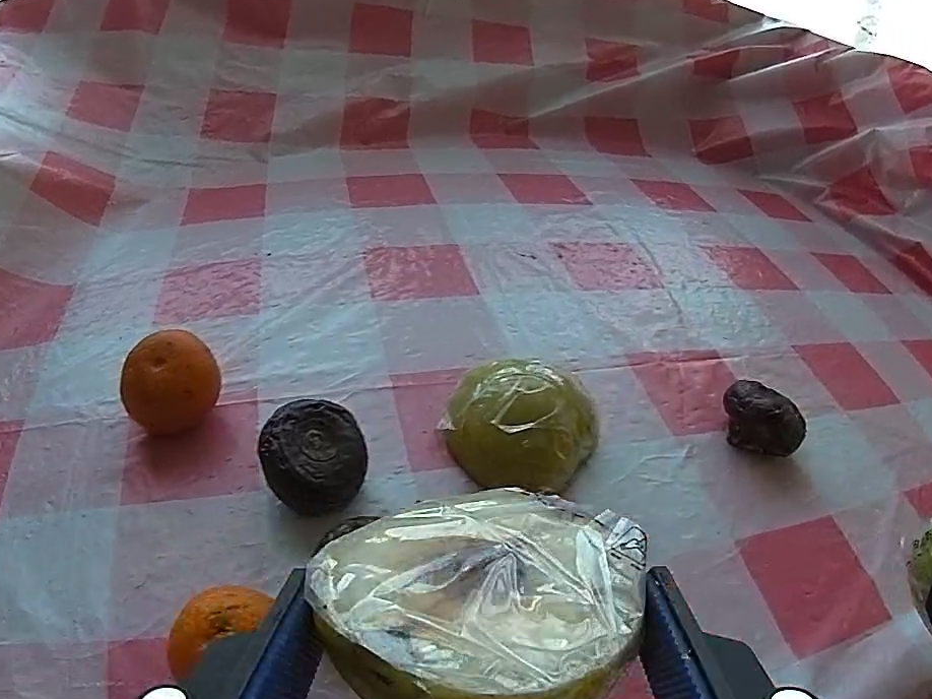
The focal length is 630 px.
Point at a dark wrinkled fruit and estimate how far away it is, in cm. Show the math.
Location: (313, 456)
Edge pixels: (263, 473), (364, 439)
Span in the image = sqrt((364 - 263)**2 + (473 - 439)**2) = 107 px
True span ~ 3.7 cm
Distance = focal length * true span / span in the image = 630 * 3.7 / 107 = 21.8 cm
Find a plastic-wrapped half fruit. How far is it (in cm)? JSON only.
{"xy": [480, 617], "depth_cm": 10.1}
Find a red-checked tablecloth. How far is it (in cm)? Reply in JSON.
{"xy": [379, 160], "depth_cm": 44.6}
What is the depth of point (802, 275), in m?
0.40
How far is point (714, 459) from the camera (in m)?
0.26
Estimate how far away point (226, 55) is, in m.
0.43
